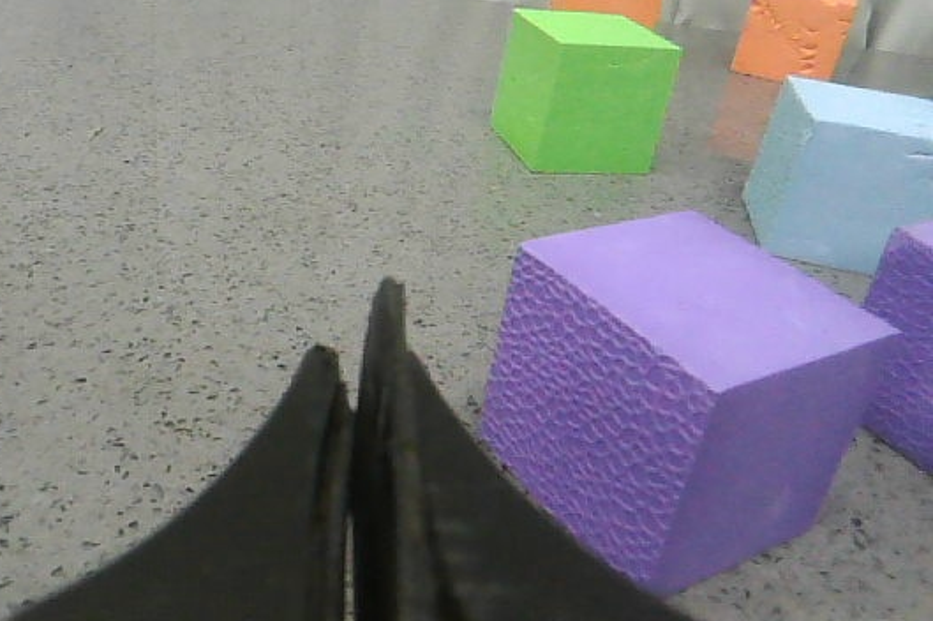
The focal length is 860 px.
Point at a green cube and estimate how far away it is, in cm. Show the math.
Location: (586, 82)
Edge pixels: (501, 78), (664, 110)
Apparent size = √((664 − 501)² + (110 − 78)²) = 166 px
Real size ≈ 7.8 cm
Distance = focal length × real size / apparent size = 860 × 7.8 / 166 = 40.4 cm
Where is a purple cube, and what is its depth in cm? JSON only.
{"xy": [679, 390], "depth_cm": 16.8}
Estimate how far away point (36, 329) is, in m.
0.25
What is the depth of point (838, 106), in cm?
34.3
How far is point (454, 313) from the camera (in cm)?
28.3
